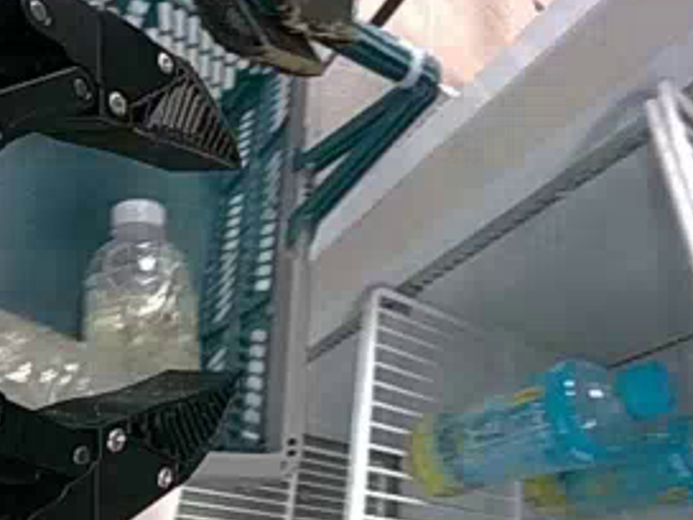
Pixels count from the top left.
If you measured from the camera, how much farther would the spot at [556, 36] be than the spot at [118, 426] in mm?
about 158 millimetres
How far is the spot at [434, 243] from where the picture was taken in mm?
about 437 millimetres
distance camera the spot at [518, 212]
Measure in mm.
about 398 millimetres
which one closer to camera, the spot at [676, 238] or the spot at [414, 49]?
the spot at [414, 49]
